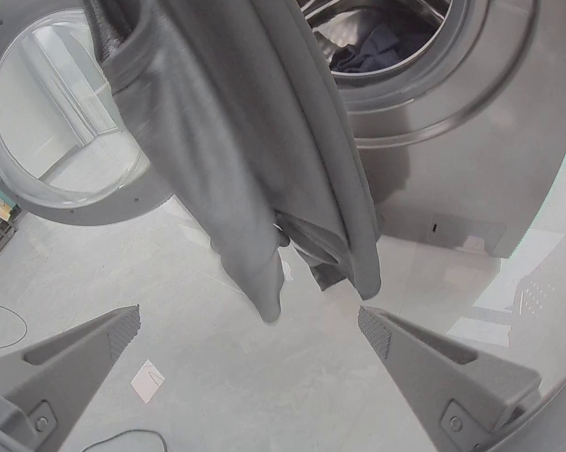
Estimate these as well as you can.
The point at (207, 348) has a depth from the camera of 45 cm.
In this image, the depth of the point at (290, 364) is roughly 40 cm.
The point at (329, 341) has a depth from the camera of 40 cm.
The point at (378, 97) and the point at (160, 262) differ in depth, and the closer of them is the point at (378, 97).
